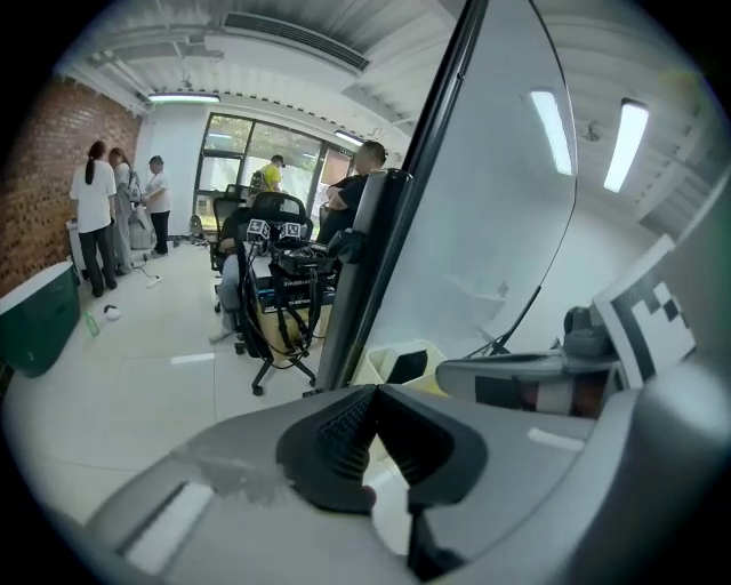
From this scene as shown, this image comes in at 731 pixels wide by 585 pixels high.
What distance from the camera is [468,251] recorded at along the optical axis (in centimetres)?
20.2

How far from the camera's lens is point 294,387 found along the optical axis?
3.481 feet

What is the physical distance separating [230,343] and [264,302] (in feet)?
3.06

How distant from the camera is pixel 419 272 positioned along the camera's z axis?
17.6cm

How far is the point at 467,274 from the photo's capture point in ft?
0.75

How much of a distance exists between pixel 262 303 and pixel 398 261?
69.1 centimetres

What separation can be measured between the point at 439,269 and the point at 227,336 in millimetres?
1676

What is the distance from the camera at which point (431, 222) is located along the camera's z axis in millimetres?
147

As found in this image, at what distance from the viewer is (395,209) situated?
0.361 feet

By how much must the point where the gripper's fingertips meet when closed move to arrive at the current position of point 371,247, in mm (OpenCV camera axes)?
(-5, -86, 9)

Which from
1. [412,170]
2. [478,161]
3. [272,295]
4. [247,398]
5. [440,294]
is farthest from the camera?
[247,398]

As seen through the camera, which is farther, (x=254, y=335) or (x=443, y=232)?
(x=254, y=335)

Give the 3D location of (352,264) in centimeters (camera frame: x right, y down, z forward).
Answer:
(-1.2, -2.2, 12.8)

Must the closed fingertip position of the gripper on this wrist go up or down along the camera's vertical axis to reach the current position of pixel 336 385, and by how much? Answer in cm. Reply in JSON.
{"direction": "down", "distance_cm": 5.5}

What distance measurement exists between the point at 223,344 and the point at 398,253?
1.62 m

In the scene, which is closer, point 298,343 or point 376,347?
point 376,347

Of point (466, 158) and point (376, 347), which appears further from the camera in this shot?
point (376, 347)

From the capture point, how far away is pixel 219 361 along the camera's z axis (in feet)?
3.29

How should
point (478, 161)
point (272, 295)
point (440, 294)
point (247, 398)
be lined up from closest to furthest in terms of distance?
point (478, 161), point (440, 294), point (272, 295), point (247, 398)

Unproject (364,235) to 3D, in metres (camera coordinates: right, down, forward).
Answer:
(-0.002, -0.040, 0.118)

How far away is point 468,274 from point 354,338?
0.19 meters

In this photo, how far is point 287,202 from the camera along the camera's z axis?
0.96 metres

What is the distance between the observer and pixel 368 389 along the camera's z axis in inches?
3.84

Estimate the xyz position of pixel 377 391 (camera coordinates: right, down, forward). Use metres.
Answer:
(0.006, 0.061, 0.099)

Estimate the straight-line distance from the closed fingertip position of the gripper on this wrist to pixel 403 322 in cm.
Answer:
10.8

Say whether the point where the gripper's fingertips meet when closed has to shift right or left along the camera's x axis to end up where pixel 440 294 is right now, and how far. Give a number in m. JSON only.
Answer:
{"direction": "right", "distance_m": 0.089}

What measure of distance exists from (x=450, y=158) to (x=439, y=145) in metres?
0.02
